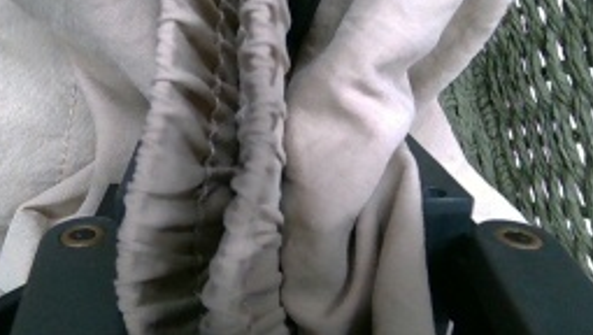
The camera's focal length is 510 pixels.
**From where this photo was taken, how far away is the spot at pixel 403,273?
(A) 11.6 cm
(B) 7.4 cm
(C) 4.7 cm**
(B) 7.4 cm

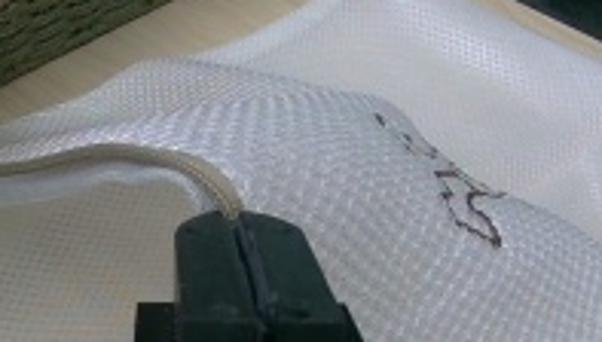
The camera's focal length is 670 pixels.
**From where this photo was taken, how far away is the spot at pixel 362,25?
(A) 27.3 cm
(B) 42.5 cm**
(B) 42.5 cm

